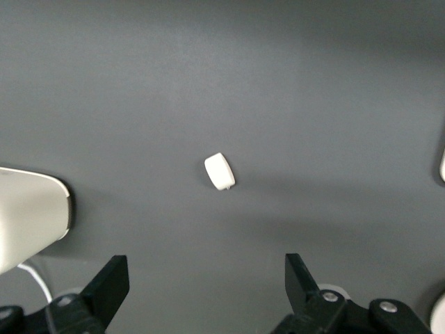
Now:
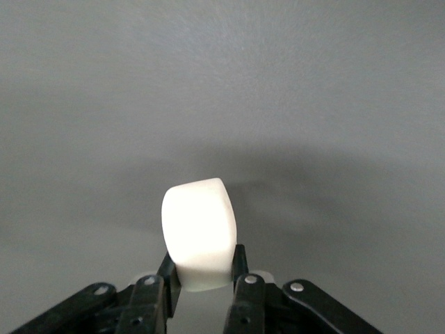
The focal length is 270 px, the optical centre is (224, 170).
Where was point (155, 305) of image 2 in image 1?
on the gripper
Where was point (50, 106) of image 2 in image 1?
[142, 138]
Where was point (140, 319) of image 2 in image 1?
on the gripper
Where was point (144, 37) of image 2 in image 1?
[181, 105]
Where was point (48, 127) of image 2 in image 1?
[142, 147]
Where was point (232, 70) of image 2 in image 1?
[219, 114]
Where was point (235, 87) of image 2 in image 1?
[221, 120]
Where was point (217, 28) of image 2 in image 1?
[211, 99]
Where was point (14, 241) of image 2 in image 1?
[125, 204]
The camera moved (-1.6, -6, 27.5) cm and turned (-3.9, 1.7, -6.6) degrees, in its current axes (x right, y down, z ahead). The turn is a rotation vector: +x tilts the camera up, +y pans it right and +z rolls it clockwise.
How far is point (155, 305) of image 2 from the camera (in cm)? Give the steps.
In image 1: it moves with the camera, so can't triangulate
Depth by eye ≈ 9.4 cm
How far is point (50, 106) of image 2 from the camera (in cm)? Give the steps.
In image 1: (142, 138)
Lens distortion: small
Corrected for the turn = (142, 138) rotated by (3.9, -1.7, 6.6) degrees = (138, 109)
Shift in x = 138 − 50 = 88 px
Pixels from centre = 138 − 224 = -86 px
Depth = (focal length × move right − pixels from centre × move ahead) ÷ shift = (270 × (-1.6) − (-86) × 27.5) ÷ 88 = (-432 − (-2365)) ÷ 88 = 1933 ÷ 88 = 22.0 cm
